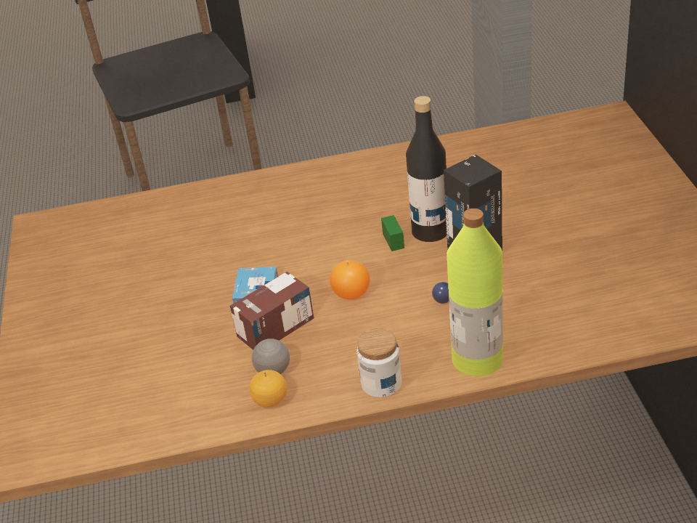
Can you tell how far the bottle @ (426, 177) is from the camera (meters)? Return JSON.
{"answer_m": 1.97}

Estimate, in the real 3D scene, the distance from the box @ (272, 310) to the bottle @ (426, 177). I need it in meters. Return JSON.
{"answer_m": 0.40}

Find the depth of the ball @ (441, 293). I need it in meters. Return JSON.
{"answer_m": 1.90}

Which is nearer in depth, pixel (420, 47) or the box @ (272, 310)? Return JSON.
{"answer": "box @ (272, 310)"}

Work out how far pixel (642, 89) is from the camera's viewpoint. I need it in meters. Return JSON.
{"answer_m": 2.30}

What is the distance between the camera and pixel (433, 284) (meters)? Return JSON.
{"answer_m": 1.97}

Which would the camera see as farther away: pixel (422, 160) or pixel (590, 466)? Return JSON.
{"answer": "pixel (590, 466)"}

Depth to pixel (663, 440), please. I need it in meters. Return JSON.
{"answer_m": 2.59}

